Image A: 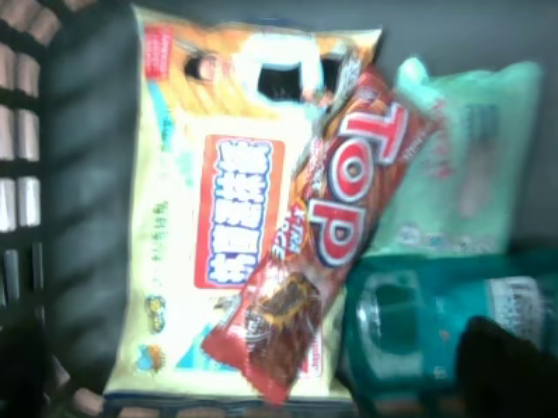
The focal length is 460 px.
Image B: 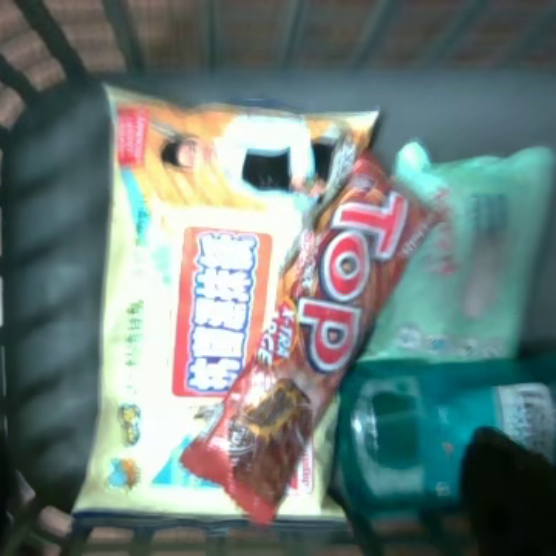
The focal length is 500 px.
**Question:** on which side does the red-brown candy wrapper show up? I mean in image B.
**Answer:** right

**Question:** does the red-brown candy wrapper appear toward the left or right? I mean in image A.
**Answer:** right

